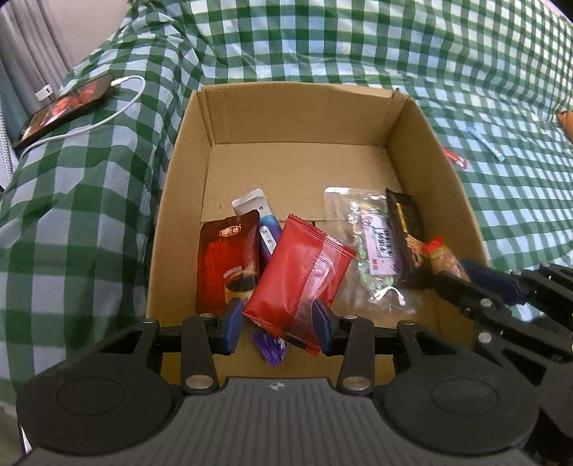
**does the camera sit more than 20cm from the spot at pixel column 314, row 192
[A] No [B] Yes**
B

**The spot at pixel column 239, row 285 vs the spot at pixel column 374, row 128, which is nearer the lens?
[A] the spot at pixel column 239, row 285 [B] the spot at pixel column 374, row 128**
A

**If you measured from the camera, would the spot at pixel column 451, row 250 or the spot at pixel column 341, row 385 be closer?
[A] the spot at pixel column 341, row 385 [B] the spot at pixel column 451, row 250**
A

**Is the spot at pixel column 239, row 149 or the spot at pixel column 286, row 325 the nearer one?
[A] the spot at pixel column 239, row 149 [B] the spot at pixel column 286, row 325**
B

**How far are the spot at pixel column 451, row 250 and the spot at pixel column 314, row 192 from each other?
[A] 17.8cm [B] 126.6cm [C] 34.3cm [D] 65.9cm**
A

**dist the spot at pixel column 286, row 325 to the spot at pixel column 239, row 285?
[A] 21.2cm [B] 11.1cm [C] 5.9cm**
B

